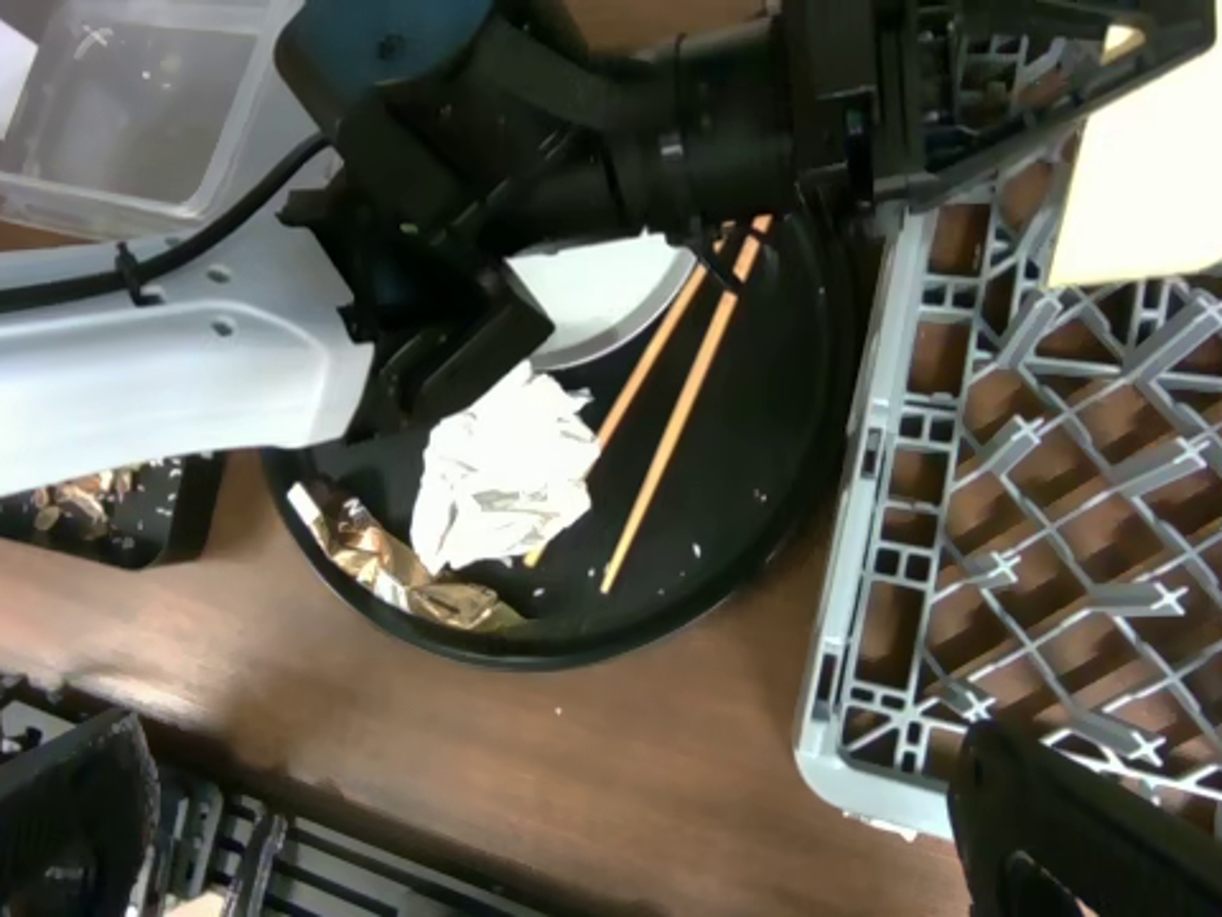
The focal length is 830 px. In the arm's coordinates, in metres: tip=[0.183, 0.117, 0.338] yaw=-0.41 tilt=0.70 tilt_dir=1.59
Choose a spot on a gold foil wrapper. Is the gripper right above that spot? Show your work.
Gold foil wrapper: pixel (357, 543)
Going straight down, the gripper lands at: (768, 654)
Error right in the image ≈ -0.226 m
Error up in the image ≈ 0.059 m
Image right, in the arm's axes = (cos(yaw), sin(yaw)) = (cos(-0.41), sin(-0.41)) = (0.917, -0.399)
Image up, in the arm's axes = (-sin(yaw), cos(yaw)) = (0.399, 0.917)
Move = error right * image right + error up * image up = -0.226 * (0.917, -0.399) + 0.059 * (0.399, 0.917) = (-0.184, 0.144) m
New position = tip + move = (0.183, 0.117) + (-0.184, 0.144) = (-0.001, 0.261) m
Length of the move = sqrt((-0.184)^2 + 0.144^2) = 0.234 m
Lined up (within 0.02 m)? 0.234 >= 0.02, so no
